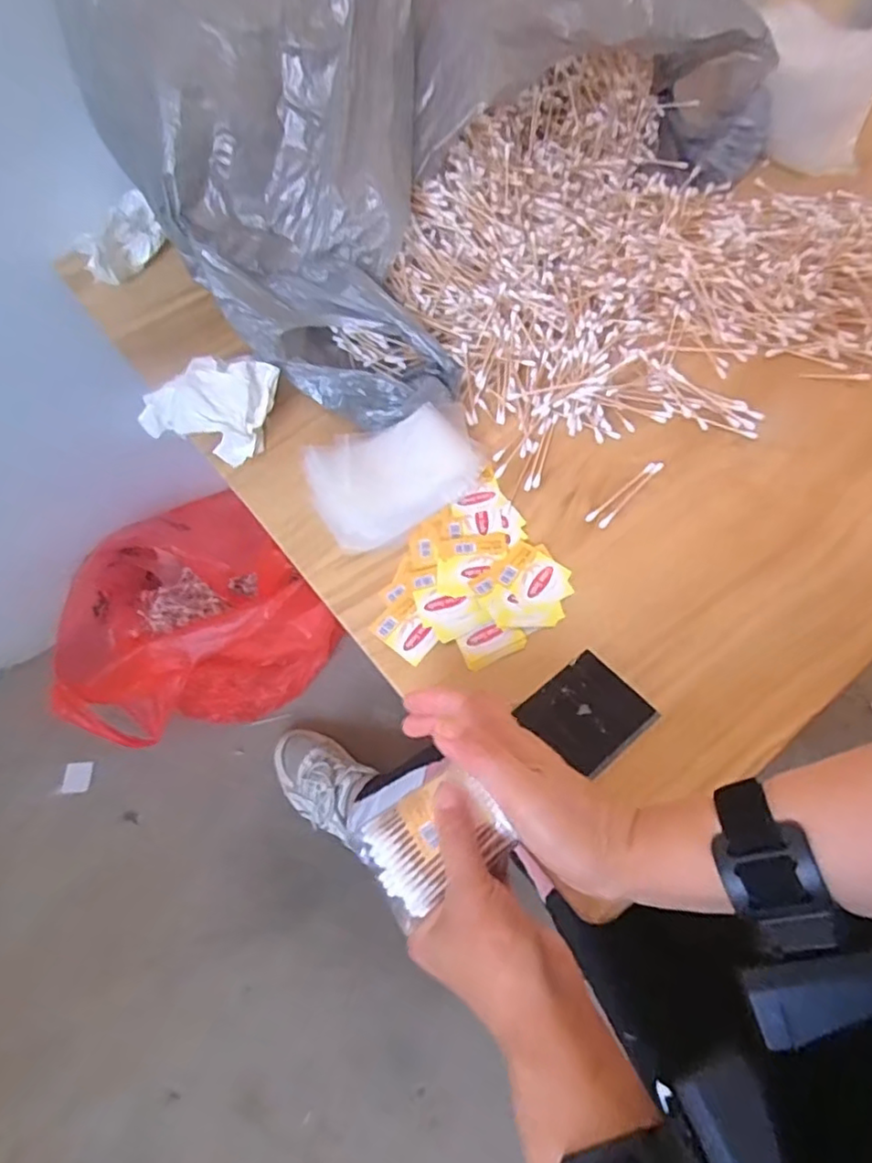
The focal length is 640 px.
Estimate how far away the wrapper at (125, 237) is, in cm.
62.3
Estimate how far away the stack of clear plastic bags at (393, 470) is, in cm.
47.2
